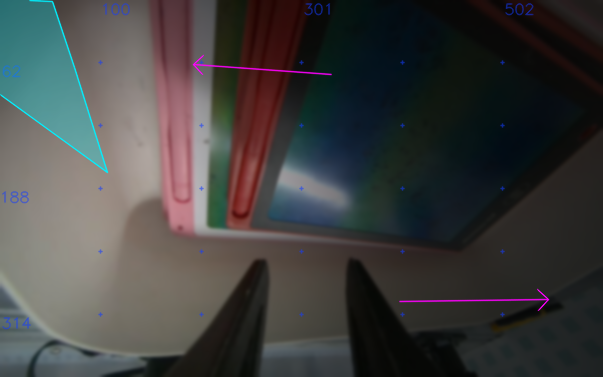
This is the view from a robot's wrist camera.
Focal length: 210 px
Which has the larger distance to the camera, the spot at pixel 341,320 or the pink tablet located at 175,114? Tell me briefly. The spot at pixel 341,320, it's more distant.
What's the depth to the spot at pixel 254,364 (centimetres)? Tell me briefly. The camera is 8.0 centimetres from the spot at pixel 254,364.
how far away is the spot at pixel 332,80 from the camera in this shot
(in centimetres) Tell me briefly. Close to 9.6 centimetres.
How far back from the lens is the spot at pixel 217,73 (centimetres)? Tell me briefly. It's about 9.2 centimetres away.
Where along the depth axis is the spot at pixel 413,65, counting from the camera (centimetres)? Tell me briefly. 9.4 centimetres, roughly.
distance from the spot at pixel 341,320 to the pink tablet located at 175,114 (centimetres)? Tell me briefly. I get 15.7 centimetres.
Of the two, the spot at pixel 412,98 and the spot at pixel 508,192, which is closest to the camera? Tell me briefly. The spot at pixel 412,98 is closer.
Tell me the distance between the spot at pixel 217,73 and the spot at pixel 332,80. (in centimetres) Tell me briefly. Looks like 5.1 centimetres.
